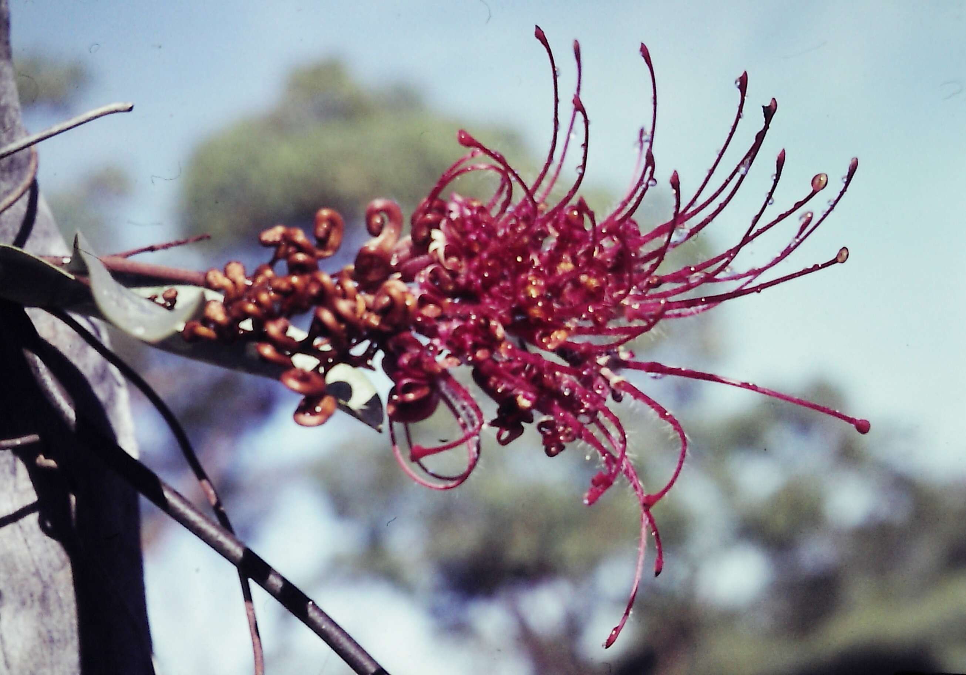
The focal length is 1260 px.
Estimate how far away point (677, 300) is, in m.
0.18
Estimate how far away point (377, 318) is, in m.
0.16
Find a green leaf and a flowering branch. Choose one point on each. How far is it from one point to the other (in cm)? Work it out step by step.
Green leaf: pixel (130, 301), depth ≈ 14.7 cm
Flowering branch: pixel (512, 302), depth ≈ 16.6 cm
Difference across the image ≈ 4.5 cm
Depth difference = 16.6 - 14.7 = 1.9 cm
Straight-line distance = √(difference across the image² + depth difference²) = √(4.5² + 1.9²) = 4.9 cm
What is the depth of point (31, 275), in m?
0.15
